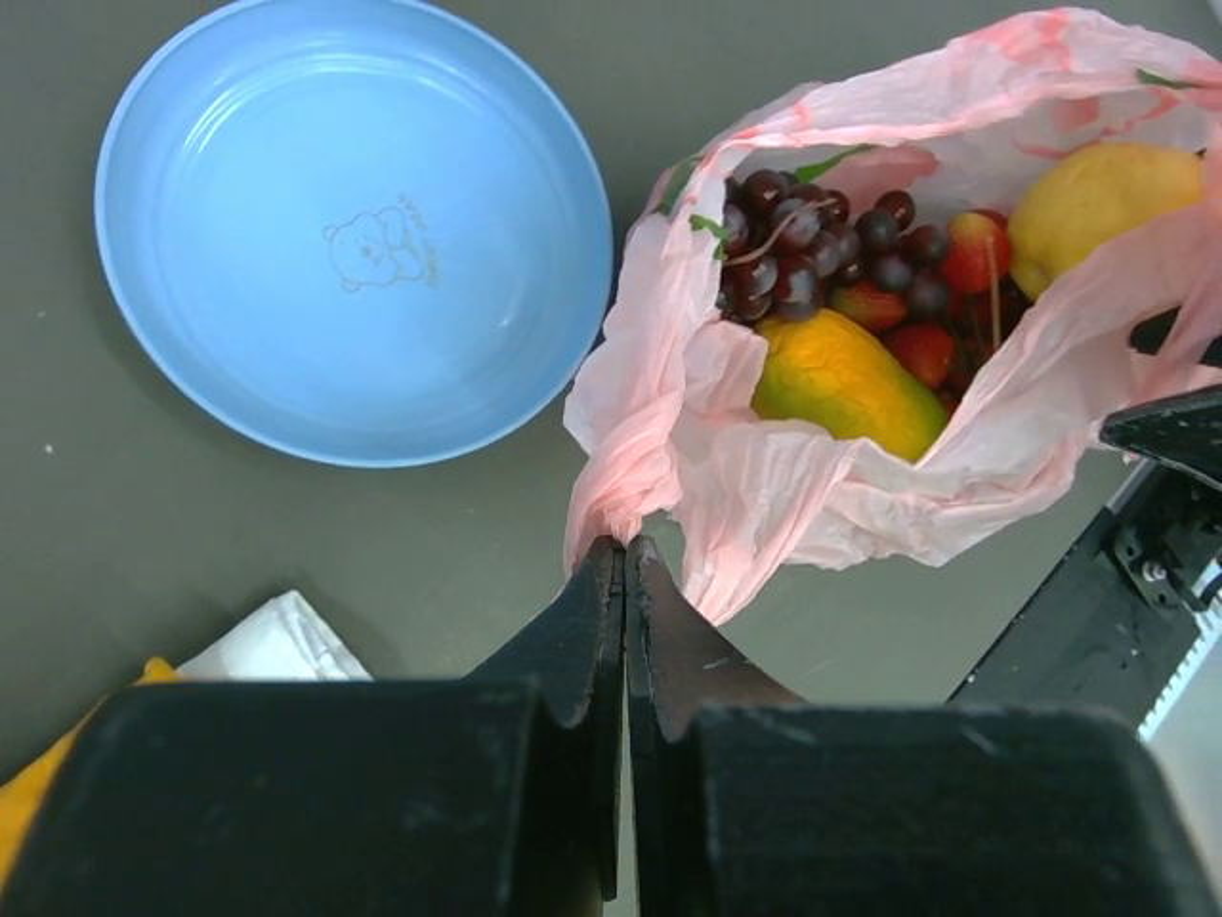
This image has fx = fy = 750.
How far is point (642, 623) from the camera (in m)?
0.101
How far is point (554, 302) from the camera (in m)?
0.346
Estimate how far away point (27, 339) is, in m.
0.282
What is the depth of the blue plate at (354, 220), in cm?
29.4
